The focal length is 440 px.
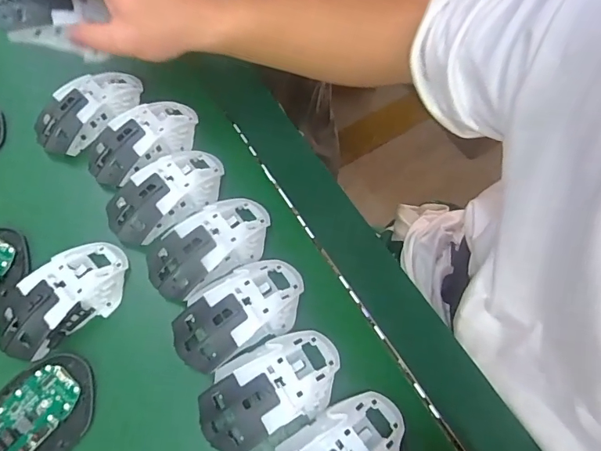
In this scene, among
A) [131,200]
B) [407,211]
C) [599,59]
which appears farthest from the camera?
[407,211]

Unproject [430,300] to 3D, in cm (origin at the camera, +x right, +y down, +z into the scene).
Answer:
(14.2, 8.2, 47.9)

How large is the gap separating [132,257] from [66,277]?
5.7 centimetres

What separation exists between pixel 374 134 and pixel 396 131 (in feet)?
0.209

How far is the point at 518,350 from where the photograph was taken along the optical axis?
0.368 metres

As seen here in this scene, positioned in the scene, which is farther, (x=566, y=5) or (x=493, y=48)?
(x=493, y=48)

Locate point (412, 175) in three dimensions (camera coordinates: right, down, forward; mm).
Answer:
(309, -138, 1218)

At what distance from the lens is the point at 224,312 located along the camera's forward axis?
0.349 metres

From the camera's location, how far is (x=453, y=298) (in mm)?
468

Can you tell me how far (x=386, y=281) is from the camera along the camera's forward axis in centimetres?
39.8

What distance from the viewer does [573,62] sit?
0.802 ft

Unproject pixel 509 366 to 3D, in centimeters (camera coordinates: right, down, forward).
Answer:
(17.5, 11.8, 36.8)

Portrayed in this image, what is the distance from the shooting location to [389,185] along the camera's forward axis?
4.047 feet

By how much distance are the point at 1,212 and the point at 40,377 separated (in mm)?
182

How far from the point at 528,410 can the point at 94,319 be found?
1.199 feet

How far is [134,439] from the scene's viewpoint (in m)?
0.342

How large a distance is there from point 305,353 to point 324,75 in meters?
0.264

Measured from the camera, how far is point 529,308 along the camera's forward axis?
362 millimetres

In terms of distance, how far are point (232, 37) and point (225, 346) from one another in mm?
267

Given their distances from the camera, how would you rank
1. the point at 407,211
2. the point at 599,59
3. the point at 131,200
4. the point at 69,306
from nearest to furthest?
the point at 599,59 → the point at 69,306 → the point at 131,200 → the point at 407,211

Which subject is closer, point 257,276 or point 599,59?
point 599,59

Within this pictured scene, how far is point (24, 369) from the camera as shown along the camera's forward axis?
36.3cm

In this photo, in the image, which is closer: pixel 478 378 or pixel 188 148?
pixel 478 378
